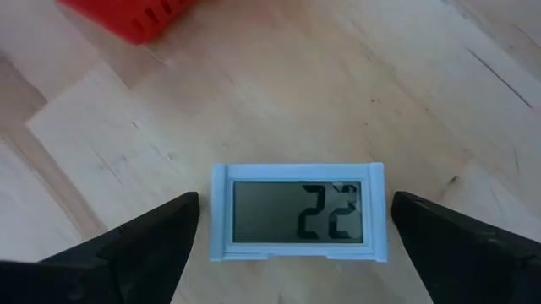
[request] To look directly at the red tray seen at (x=136, y=19), should a person sharing the camera's viewpoint turn right or left?
[reply] Left
[request] To drag the red tray seen at (x=136, y=19) away from the centre of the photo, which way should it be pulled, right or left?
[reply] Left
